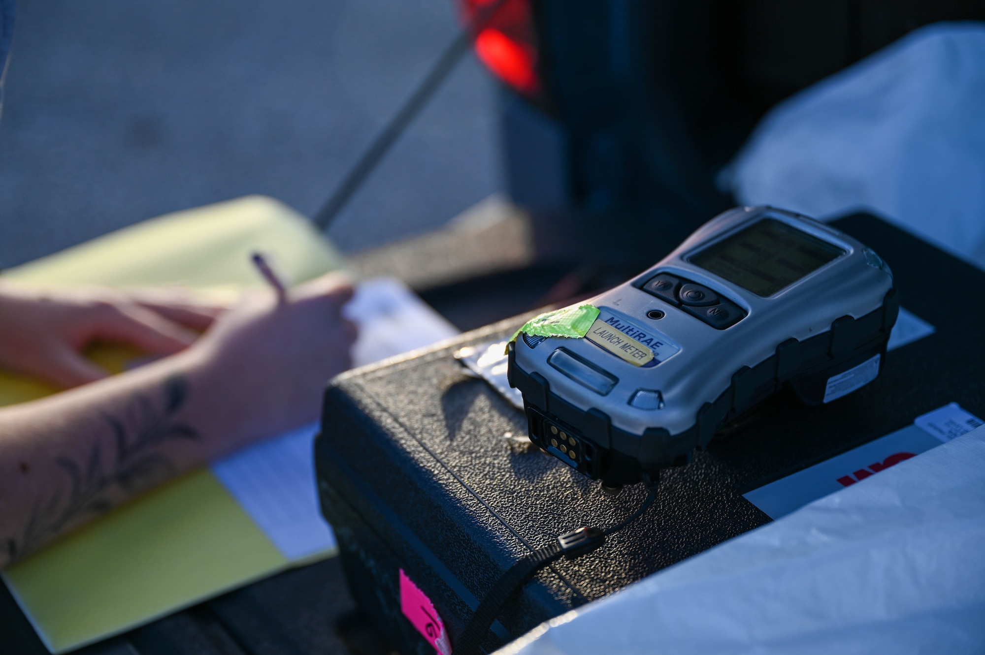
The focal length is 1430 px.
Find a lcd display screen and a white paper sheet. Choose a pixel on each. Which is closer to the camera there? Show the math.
Lcd display screen: at (766, 256), depth: about 68.4 cm
White paper sheet: at (290, 453), depth: about 101.2 cm
Comparison: 68.4 < 101.2
Answer: lcd display screen
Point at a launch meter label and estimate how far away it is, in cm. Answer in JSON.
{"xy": [630, 341], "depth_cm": 63.2}
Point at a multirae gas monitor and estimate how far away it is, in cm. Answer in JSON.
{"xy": [706, 342], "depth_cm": 62.2}
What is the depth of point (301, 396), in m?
1.03
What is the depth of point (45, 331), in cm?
104.3
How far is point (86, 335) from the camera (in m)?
1.07
